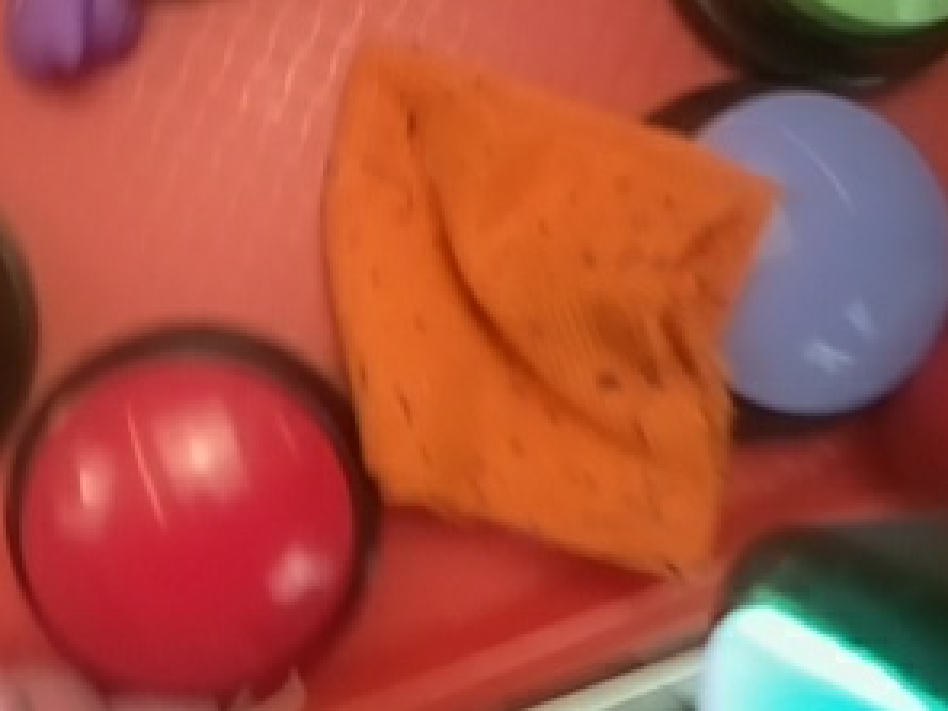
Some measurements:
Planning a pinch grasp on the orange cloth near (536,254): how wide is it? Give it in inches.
My estimate is 3.3 in.

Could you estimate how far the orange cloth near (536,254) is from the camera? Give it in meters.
I'd say 0.224 m.

